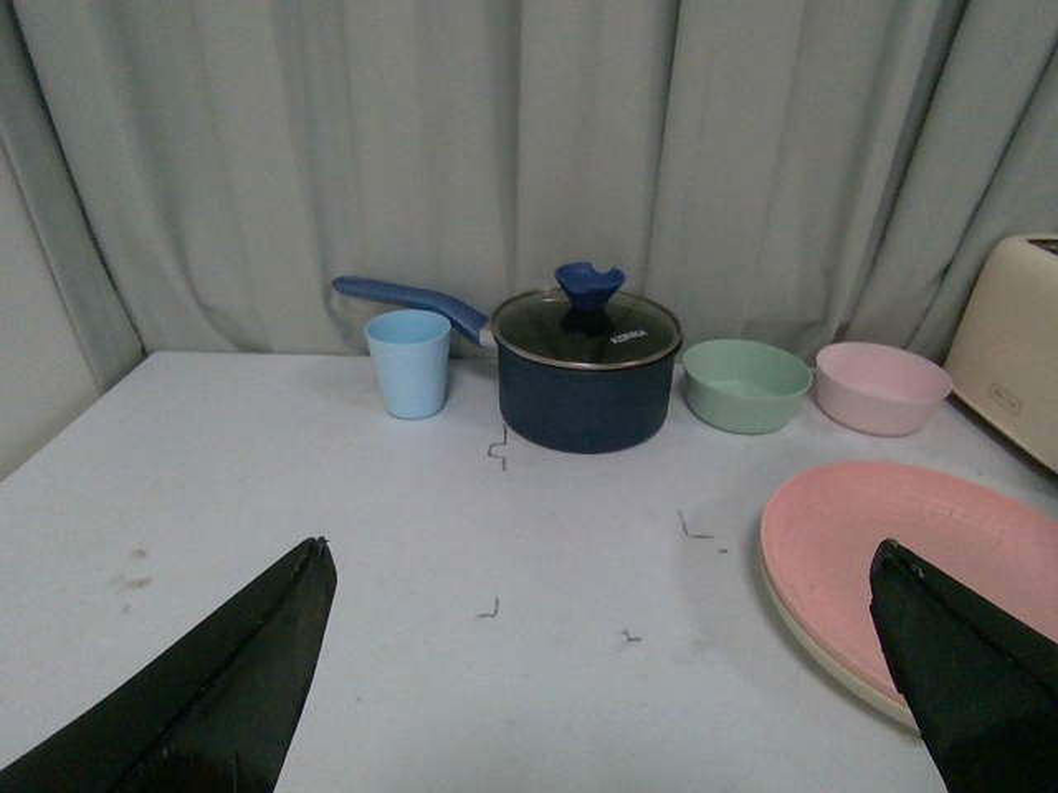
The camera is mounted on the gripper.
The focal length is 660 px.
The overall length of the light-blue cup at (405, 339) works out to 10.4 centimeters.
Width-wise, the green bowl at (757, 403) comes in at 11.2 centimeters.
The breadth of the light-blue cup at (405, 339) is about 6.5 centimeters.
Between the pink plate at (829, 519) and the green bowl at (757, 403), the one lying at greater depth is the green bowl.
